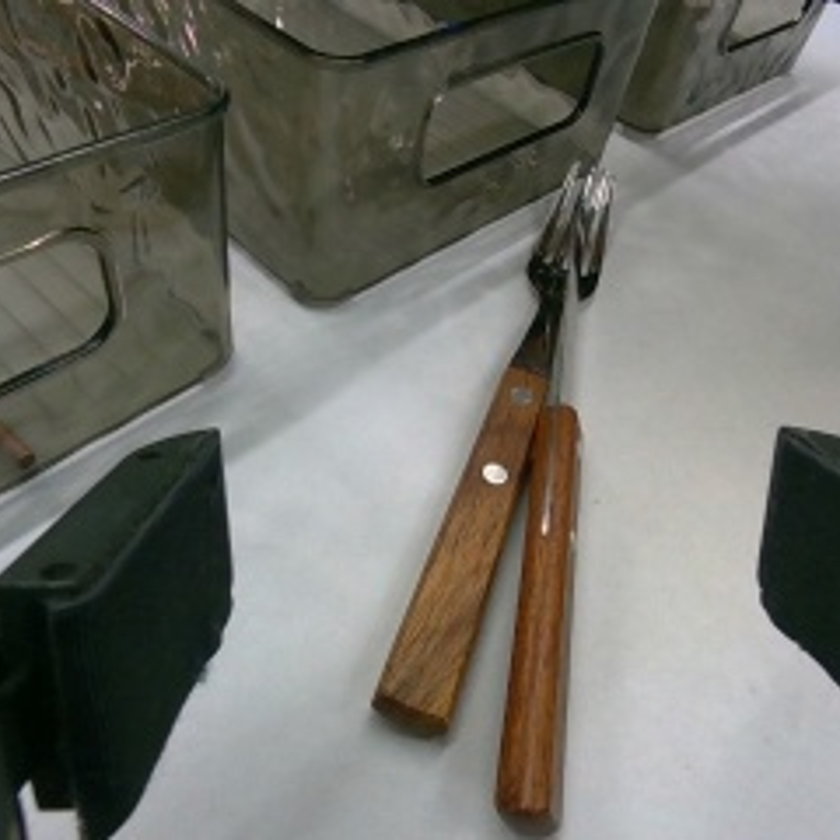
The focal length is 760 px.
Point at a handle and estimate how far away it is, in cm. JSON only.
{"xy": [425, 673], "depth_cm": 15.2}
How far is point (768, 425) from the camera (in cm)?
22.7
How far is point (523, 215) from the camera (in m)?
0.276
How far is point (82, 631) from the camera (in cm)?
6.3
